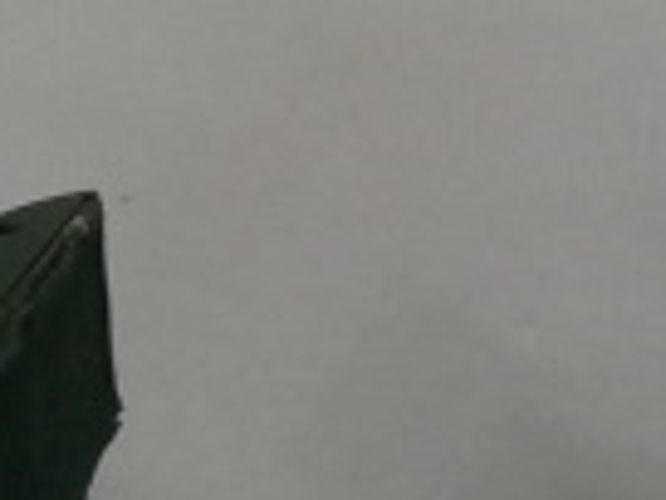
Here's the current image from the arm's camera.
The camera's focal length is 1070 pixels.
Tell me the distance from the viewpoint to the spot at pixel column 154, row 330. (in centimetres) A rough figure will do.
14 centimetres.
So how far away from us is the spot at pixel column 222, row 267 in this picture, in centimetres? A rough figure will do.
14 centimetres.
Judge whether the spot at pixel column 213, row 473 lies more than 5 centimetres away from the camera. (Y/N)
Y.
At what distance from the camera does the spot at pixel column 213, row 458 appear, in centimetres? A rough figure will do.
13 centimetres.
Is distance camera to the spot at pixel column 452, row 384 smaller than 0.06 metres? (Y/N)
N.
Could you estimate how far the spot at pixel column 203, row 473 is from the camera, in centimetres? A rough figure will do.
13 centimetres.
